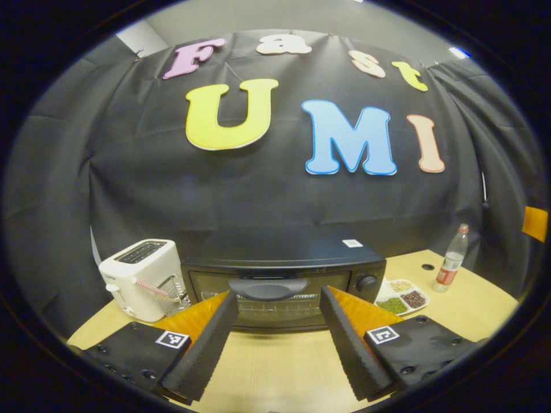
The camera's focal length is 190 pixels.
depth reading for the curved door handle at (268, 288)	245 millimetres
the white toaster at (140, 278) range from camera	273 millimetres
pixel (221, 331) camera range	88 millimetres
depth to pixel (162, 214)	594 millimetres
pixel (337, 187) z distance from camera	609 millimetres
